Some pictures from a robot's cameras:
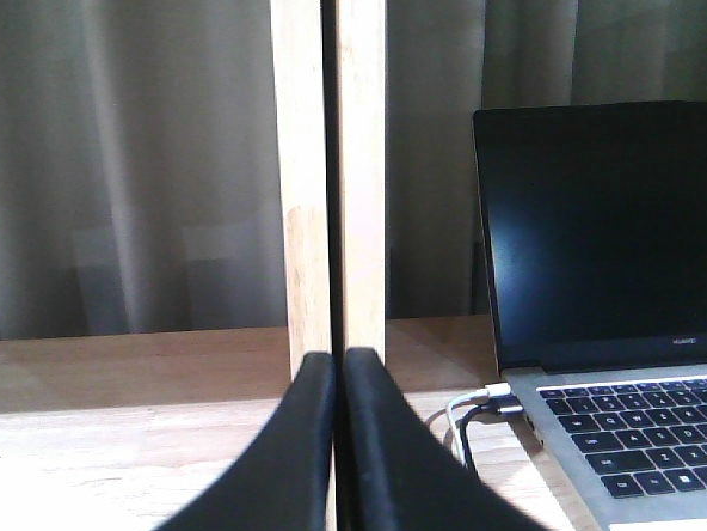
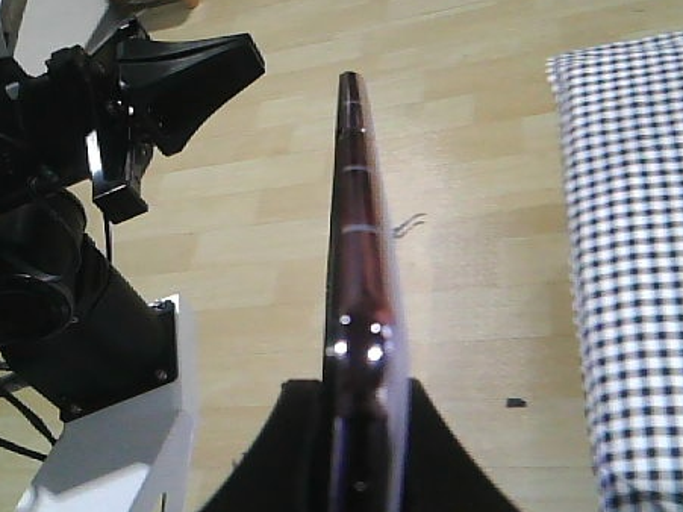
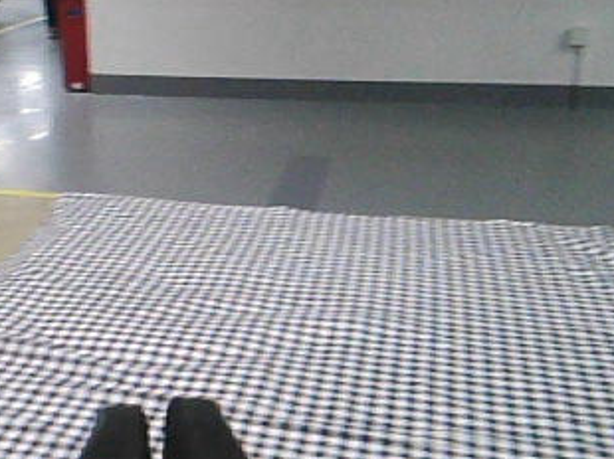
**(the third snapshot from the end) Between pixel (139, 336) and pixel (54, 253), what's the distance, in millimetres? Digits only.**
128

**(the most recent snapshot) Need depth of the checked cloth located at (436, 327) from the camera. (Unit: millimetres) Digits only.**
1290

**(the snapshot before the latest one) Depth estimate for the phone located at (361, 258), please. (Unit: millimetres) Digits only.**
112

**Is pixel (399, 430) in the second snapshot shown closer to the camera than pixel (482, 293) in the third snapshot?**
yes

